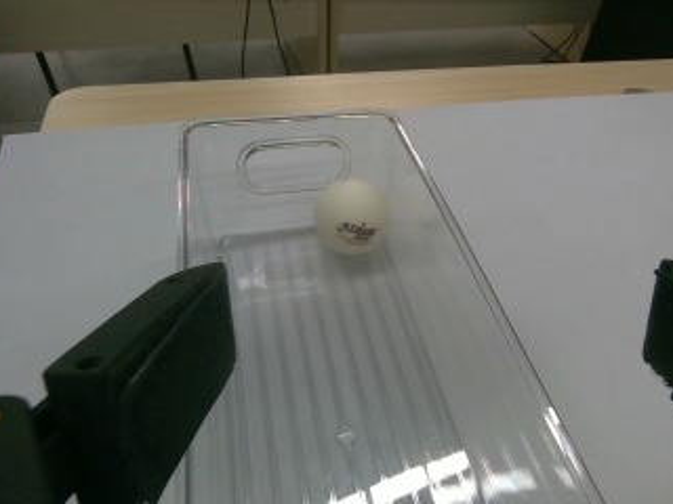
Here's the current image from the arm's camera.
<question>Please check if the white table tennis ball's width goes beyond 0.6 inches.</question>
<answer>Yes</answer>
